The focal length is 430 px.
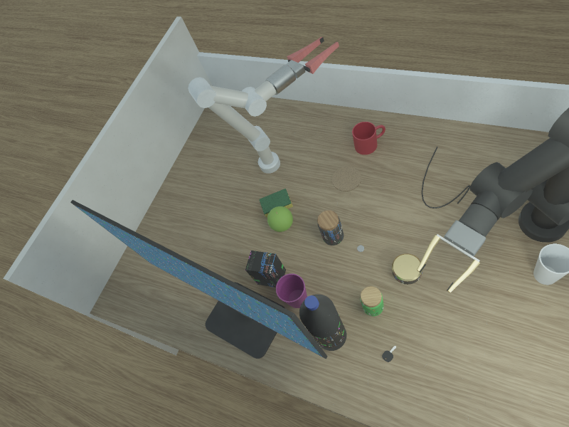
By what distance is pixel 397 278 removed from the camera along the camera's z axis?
124.4 cm

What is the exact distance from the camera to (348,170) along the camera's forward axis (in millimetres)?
1485

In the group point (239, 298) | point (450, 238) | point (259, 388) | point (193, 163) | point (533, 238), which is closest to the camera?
point (239, 298)

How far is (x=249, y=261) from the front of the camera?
4.156 ft

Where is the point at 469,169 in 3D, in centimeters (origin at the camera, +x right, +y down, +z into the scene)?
(59.1, -14.0, 138.1)

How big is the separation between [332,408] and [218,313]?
1.427 feet

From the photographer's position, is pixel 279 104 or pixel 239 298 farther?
pixel 279 104

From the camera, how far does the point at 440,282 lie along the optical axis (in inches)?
48.50

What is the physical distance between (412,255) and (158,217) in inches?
35.61

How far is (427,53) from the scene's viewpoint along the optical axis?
2.545 m

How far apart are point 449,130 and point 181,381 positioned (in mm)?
1537

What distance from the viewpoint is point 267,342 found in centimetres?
125.8

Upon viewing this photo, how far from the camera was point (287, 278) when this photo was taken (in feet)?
4.137

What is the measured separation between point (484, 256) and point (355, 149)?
1.788 feet

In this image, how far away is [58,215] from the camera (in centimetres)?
126.7

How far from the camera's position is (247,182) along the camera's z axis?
1.568 m

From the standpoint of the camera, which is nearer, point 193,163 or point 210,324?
point 210,324

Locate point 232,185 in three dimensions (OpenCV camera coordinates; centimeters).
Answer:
(-19.1, -10.2, 157.8)

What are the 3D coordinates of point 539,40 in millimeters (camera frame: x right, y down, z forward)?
(1411, -959, 2396)

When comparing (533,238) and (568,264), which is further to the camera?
(533,238)

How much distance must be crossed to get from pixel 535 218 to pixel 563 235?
0.304ft

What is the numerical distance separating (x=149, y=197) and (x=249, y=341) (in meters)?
0.683

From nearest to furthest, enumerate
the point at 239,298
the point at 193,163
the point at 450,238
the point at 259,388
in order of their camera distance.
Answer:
the point at 239,298 < the point at 450,238 < the point at 193,163 < the point at 259,388
